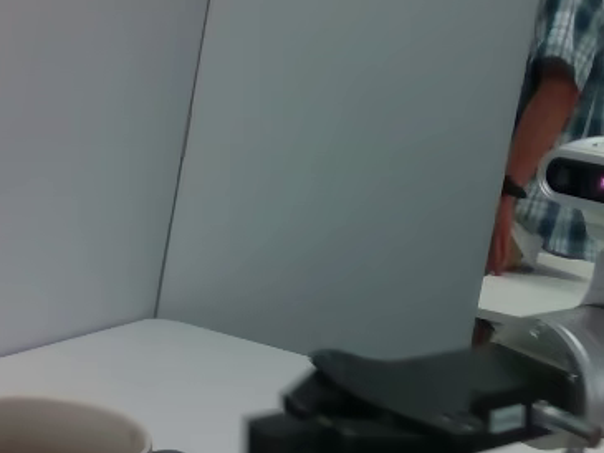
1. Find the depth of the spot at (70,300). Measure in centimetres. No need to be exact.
83 centimetres.
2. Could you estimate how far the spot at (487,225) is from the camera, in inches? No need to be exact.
44 inches.
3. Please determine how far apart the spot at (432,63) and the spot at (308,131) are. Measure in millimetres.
158 millimetres.
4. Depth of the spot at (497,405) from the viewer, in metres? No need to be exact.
0.42 metres.
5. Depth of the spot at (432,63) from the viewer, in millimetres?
1062 millimetres.
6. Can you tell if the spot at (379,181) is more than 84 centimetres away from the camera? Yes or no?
Yes.
